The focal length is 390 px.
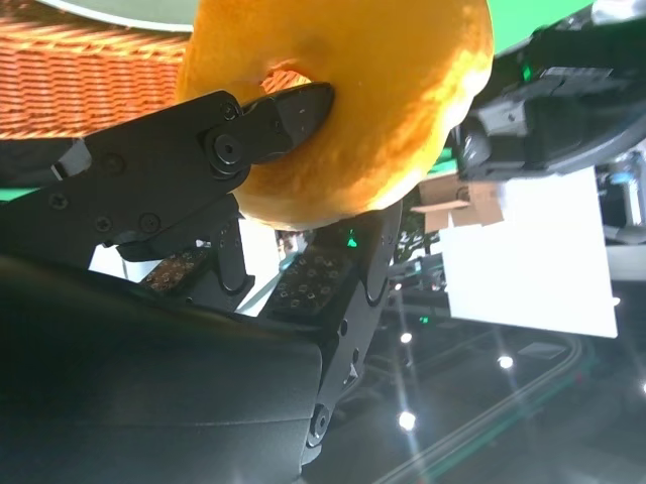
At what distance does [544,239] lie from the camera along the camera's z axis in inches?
84.32

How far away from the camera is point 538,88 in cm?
21.5

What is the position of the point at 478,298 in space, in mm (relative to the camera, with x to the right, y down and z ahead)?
(992, 382, 2583)

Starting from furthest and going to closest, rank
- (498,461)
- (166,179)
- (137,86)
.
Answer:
(498,461) > (137,86) > (166,179)

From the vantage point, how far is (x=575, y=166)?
24.7 cm

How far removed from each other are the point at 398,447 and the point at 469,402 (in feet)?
2.853

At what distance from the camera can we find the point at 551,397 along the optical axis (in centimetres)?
348.5

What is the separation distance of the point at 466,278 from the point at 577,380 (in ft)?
7.008

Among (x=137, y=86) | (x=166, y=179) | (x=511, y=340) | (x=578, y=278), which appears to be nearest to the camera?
(x=166, y=179)

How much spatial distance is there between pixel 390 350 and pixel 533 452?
2.284 meters

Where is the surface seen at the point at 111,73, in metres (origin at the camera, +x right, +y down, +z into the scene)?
(-0.201, -0.156, 0.361)

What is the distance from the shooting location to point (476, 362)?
169.98 inches

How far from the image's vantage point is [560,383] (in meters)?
3.612

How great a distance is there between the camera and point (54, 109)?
1.130ft

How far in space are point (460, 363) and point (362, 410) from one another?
1.274m

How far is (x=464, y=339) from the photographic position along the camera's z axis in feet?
15.940

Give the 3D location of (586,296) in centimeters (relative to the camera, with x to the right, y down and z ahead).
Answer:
(134.3, 29.1, 202.2)

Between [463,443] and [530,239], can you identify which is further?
[463,443]

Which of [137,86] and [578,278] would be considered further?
[578,278]

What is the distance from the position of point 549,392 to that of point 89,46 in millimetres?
4174

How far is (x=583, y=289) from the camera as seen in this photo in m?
2.029

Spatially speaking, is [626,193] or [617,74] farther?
[626,193]

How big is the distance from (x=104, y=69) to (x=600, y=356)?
4.921 m
